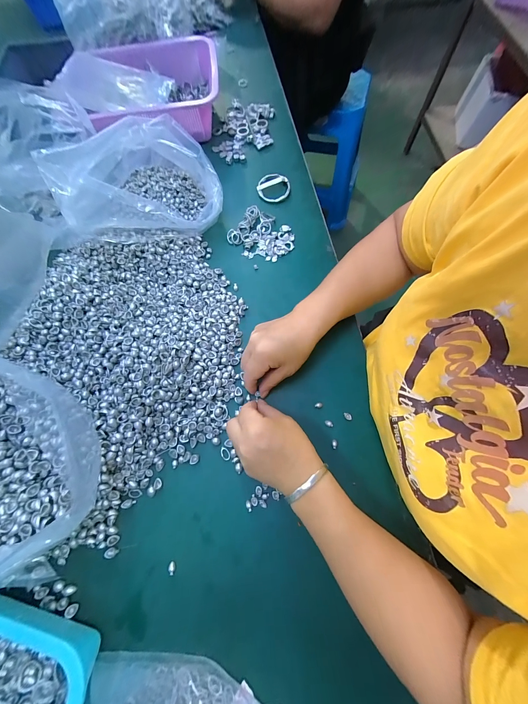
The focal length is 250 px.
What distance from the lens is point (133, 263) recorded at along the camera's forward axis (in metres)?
0.41

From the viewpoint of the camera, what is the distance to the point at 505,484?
154 mm

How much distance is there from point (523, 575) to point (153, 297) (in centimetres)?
46.0

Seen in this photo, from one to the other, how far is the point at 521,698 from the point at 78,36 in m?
1.10

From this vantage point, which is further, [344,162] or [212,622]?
[344,162]

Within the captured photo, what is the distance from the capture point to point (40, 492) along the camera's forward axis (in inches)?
10.23

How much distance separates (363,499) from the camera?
0.30 m

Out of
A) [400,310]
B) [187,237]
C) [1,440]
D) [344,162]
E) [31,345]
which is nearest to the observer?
[400,310]

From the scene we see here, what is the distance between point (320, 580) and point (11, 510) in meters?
0.33

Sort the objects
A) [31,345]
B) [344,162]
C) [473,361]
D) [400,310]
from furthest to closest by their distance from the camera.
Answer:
[344,162], [31,345], [400,310], [473,361]

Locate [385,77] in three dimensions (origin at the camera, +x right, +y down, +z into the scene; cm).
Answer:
(61.8, -139.4, 128.5)

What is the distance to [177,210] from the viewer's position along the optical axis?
41.8cm

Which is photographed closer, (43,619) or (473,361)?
(473,361)

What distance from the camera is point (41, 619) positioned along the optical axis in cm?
26.2

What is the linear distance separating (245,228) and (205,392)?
0.941 feet

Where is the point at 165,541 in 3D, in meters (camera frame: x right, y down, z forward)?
(-0.114, 0.220, 0.294)

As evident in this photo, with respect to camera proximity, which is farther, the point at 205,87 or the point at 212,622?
the point at 205,87

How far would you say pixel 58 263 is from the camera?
39.7 centimetres

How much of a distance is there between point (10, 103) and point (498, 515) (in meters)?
0.78

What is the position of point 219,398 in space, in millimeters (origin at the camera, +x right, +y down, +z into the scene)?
(-60, 63, 342)

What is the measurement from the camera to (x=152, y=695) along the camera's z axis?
24.2cm

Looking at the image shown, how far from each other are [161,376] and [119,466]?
0.390 ft

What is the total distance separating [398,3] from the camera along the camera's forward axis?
3.881 ft
